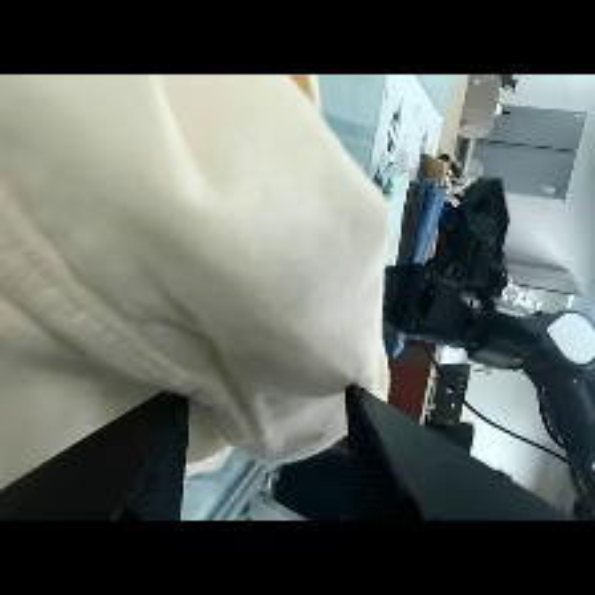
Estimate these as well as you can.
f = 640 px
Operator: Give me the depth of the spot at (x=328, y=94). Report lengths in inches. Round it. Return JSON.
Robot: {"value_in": 22}
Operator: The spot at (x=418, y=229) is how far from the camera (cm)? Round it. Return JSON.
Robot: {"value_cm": 112}
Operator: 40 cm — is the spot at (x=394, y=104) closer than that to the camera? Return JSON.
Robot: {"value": false}
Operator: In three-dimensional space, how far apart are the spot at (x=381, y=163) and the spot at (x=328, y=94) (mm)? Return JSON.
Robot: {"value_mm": 339}
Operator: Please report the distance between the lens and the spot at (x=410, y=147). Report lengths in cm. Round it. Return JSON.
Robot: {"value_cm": 116}
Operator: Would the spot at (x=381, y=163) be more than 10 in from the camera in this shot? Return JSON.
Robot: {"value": true}
